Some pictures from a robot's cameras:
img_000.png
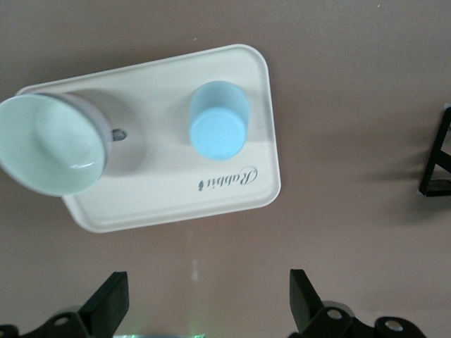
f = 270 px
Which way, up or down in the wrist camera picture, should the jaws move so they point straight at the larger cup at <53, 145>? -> Up.
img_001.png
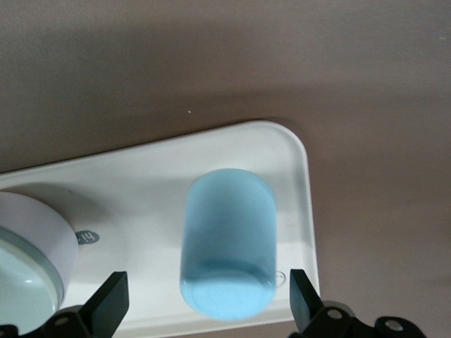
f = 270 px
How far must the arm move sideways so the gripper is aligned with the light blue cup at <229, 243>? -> Something like 11 mm to the right.
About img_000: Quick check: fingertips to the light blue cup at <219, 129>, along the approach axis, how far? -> 104 mm forward.
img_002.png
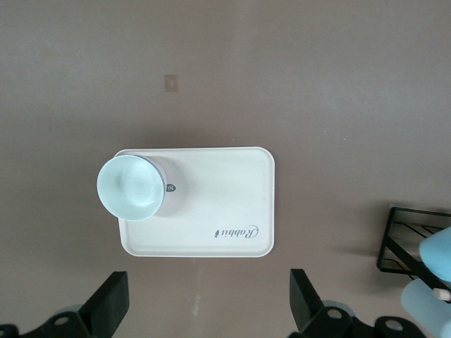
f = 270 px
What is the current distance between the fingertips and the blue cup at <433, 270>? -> Something like 400 mm.
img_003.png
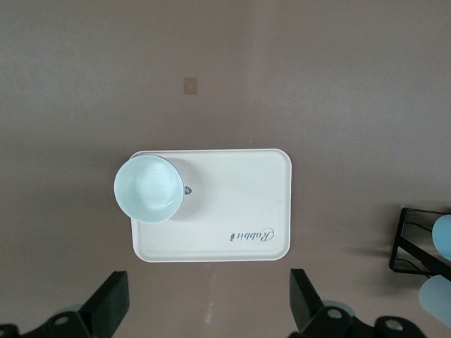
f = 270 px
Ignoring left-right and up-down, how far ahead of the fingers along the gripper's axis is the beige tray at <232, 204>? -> Roughly 359 mm.
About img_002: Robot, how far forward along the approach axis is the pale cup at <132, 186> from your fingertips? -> 353 mm.
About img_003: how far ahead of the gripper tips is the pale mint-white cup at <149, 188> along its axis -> Something like 342 mm.
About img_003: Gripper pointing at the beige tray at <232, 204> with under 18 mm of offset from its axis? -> No.
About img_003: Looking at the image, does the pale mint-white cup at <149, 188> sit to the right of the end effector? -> No.
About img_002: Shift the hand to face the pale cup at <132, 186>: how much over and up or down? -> Needs 170 mm to the left and 4 mm up to point at the pale cup at <132, 186>.
